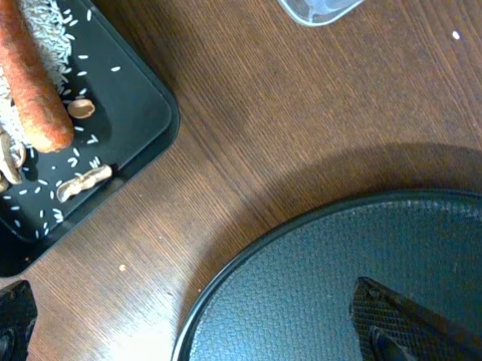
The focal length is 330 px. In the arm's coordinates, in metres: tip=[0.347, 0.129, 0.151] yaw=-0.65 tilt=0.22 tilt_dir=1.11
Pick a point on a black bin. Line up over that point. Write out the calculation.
Black bin: at (144, 109)
Where the gripper would land: (203, 174)
Error right in the picture ≈ -0.044 m
Error up in the picture ≈ 0.050 m
Picture right, in the arm's axes = (cos(yaw), sin(yaw)) = (cos(-0.65), sin(-0.65)) = (0.796, -0.605)
Picture up, in the arm's axes = (-sin(yaw), cos(yaw)) = (0.605, 0.796)
Move = error right * picture right + error up * picture up = -0.044 * (0.796, -0.605) + 0.050 * (0.605, 0.796) = (-0.005, 0.066) m
Target = tip + move = (0.347, 0.129) + (-0.005, 0.066) = (0.342, 0.195) m
Length of the move = sqrt((-0.005)^2 + 0.066^2) = 0.066 m
Lined up to begin with (within 0.02 m)? 0.066 >= 0.02, so no
